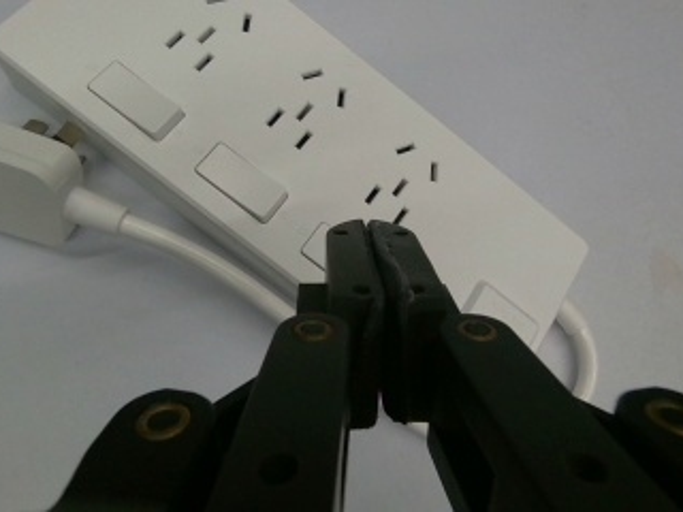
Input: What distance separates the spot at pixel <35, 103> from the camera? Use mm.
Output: 166
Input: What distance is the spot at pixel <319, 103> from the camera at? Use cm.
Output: 16.9
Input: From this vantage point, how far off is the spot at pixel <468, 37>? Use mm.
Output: 223
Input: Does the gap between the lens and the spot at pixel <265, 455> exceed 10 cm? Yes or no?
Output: No.
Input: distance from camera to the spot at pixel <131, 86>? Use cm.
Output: 15.2
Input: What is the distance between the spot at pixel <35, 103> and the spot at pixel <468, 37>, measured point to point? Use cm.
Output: 18.8
